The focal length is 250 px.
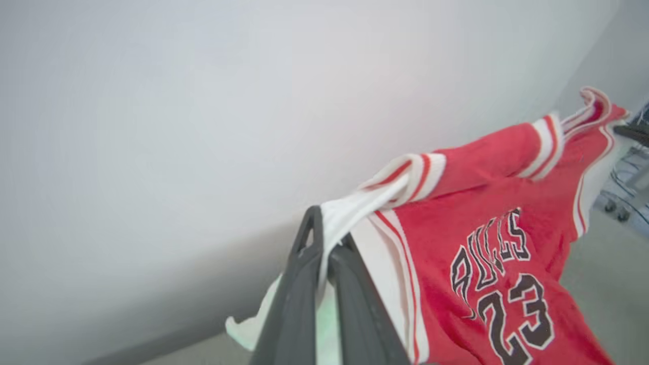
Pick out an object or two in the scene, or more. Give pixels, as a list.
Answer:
- white sleeve (365, 203)
- garment (487, 203)

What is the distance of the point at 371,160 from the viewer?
31.6 centimetres
